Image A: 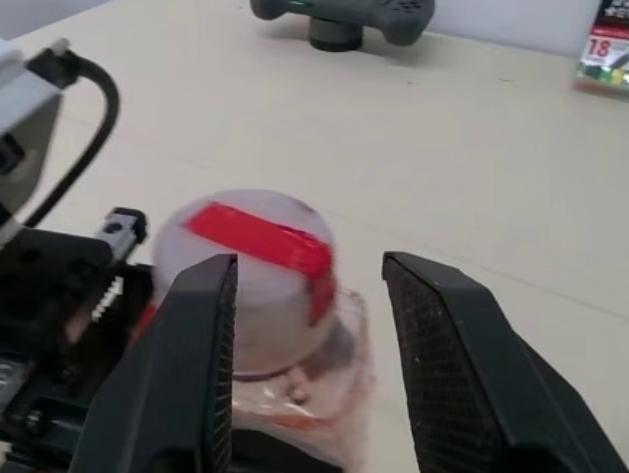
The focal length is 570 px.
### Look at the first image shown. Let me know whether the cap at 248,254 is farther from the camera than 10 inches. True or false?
false

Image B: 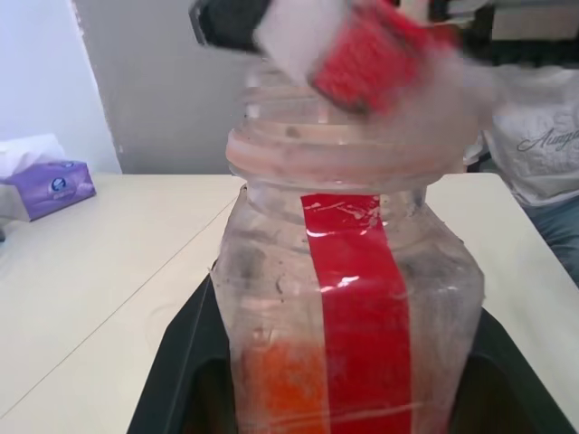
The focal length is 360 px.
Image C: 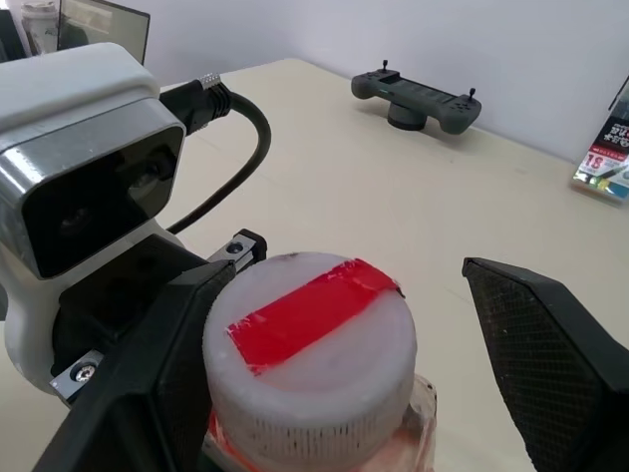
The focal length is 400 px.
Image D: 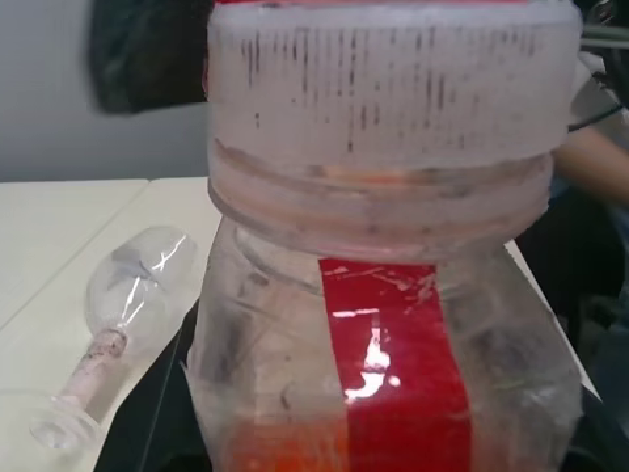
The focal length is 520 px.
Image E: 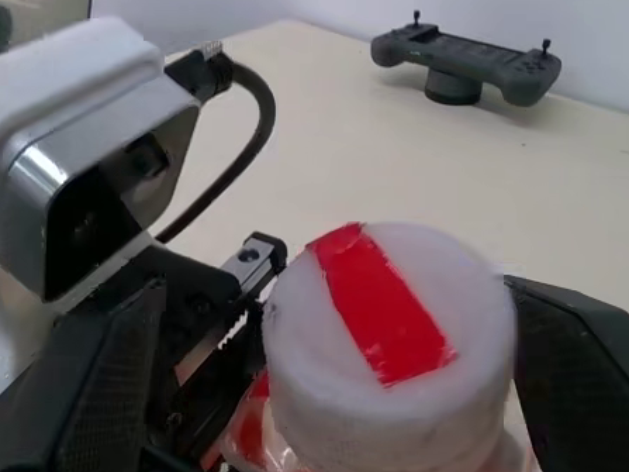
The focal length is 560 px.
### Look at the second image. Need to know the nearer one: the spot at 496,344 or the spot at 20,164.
spot at 496,344

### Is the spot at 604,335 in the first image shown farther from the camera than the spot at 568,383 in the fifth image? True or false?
true

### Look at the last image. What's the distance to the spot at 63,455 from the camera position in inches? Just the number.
2.3

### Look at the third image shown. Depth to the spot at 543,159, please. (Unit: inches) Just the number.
23.2

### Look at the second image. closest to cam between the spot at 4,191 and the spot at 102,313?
spot at 102,313

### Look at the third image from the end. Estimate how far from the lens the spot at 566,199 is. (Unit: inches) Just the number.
20.1

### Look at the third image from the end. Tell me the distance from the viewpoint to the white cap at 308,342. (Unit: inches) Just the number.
2.8

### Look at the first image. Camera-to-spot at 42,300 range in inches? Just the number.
5.5

